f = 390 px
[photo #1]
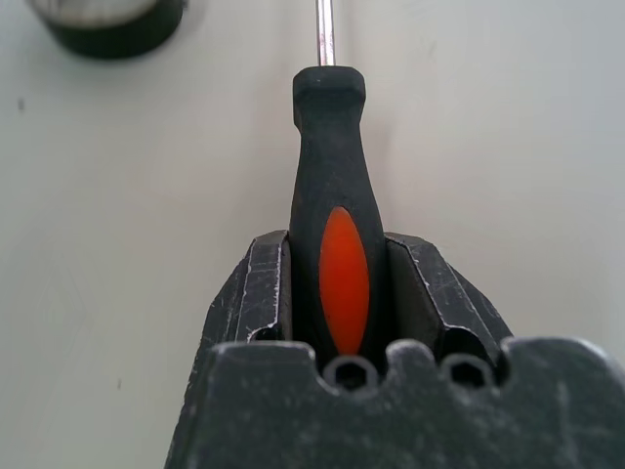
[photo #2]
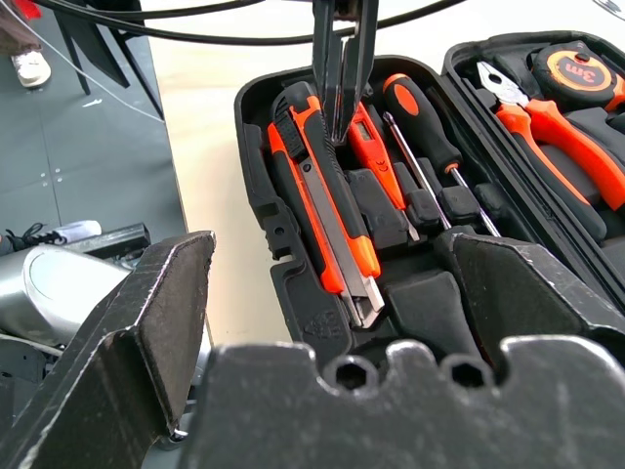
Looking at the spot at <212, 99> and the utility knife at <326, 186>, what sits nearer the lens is the utility knife at <326, 186>.
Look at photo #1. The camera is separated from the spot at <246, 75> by 0.129 meters.
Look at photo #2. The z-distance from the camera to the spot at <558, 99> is 0.260 meters.
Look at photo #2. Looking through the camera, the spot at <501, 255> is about 0.079 meters away.
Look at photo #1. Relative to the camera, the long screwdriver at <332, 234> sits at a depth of 0.085 meters.
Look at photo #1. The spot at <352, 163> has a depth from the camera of 0.096 meters.
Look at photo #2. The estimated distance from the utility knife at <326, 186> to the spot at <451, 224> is 0.070 meters.
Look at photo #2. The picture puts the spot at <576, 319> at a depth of 0.060 meters.
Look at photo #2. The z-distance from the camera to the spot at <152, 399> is 0.064 meters.
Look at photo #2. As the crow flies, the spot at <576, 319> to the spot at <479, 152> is 0.187 meters.
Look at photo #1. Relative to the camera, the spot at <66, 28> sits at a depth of 0.125 meters.
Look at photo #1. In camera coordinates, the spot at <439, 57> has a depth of 0.135 meters.
